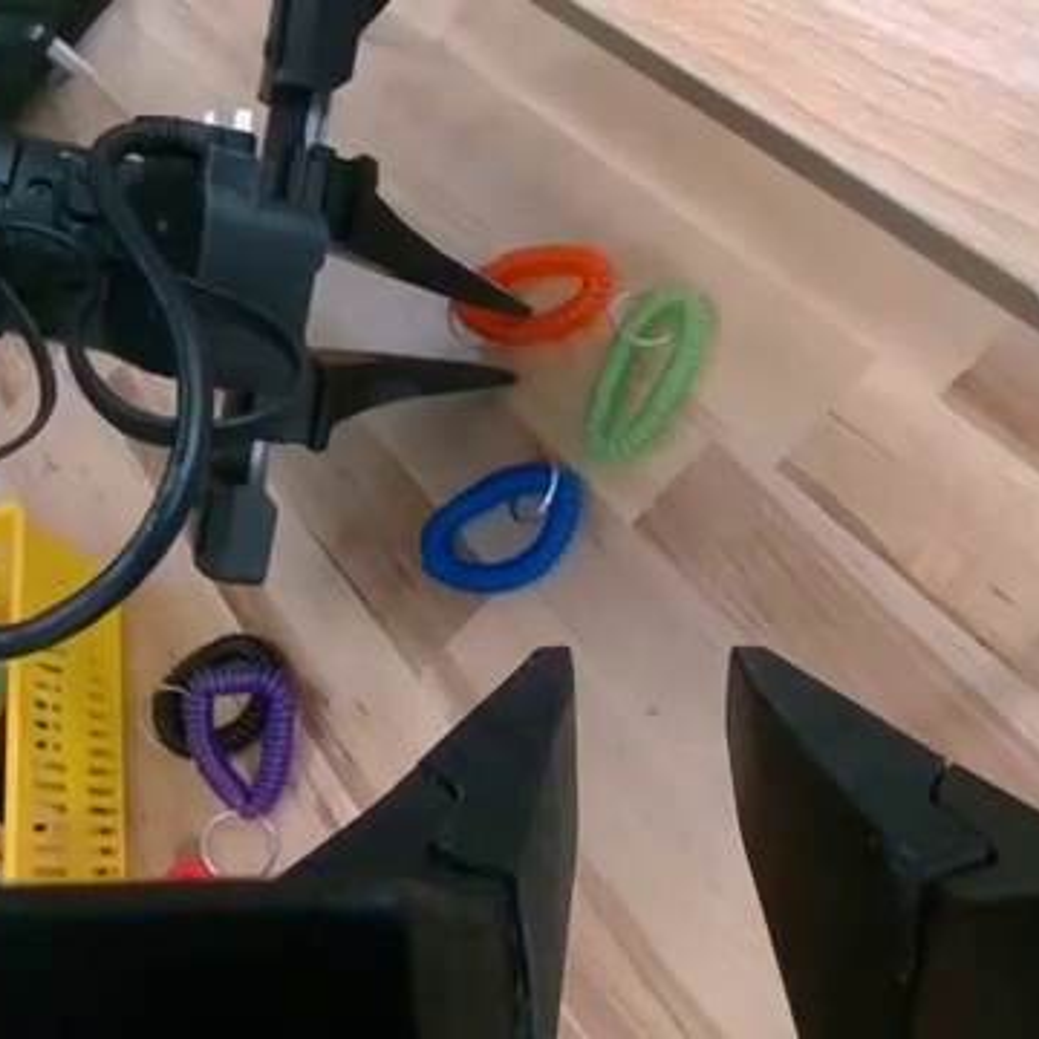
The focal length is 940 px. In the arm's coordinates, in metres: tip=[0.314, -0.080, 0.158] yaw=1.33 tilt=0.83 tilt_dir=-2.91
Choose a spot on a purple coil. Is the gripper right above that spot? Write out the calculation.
Purple coil: pixel (229, 734)
Going straight down, the gripper lands at: (899, 790)
Offset right in the picture ≈ -0.224 m
Offset up in the picture ≈ 0.025 m
Picture right, in the arm's axes = (cos(yaw), sin(yaw)) = (cos(1.33), sin(1.33)) = (0.238, 0.971)
Picture up, in the arm's axes = (-sin(yaw), cos(yaw)) = (-0.971, 0.238)
Move = offset right × picture right + offset up × picture up = -0.224 × (0.238, 0.971) + 0.025 × (-0.971, 0.238) = (-0.078, -0.212) m
New position = tip + move = (0.314, -0.080) + (-0.078, -0.212) = (0.236, -0.292) m
Distance to move = √((-0.078)² + (-0.212)²) = 0.226 m
Lined up (within 0.02 m)? 0.226 ≥ 0.02, so no
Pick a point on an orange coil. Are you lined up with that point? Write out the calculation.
Orange coil: pixel (546, 290)
Going straight down, the gripper lands at: (899, 790)
Offset right in the picture ≈ -0.102 m
Offset up in the picture ≈ 0.180 m
Picture right, in the arm's axes = (cos(yaw), sin(yaw)) = (cos(1.33), sin(1.33)) = (0.238, 0.971)
Picture up, in the arm's axes = (-sin(yaw), cos(yaw)) = (-0.971, 0.238)
Move = offset right × picture right + offset up × picture up = -0.102 × (0.238, 0.971) + 0.180 × (-0.971, 0.238) = (-0.199, -0.056) m
New position = tip + move = (0.314, -0.080) + (-0.199, -0.056) = (0.115, -0.136) m
Distance to move = √((-0.199)² + (-0.056)²) = 0.207 m
Lined up (within 0.02 m)? 0.207 ≥ 0.02, so no
